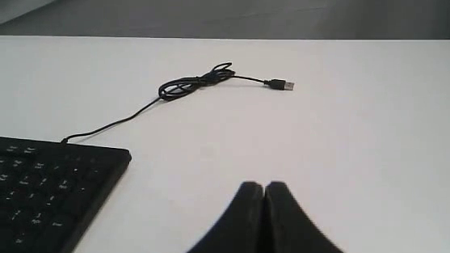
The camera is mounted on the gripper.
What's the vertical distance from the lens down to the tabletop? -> The camera is at 25.1 cm.
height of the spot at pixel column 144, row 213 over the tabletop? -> It's 0.0 cm up.
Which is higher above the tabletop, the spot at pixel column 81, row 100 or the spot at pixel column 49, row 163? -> The spot at pixel column 49, row 163 is higher.
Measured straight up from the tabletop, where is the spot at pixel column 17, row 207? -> It's 2.1 cm up.
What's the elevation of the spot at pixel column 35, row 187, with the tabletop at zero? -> It's 2.2 cm up.
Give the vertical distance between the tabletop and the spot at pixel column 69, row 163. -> It's 2.2 cm up.
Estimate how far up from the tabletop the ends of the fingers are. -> The tips are 15.6 cm up.
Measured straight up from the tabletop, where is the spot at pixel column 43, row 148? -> It's 2.2 cm up.
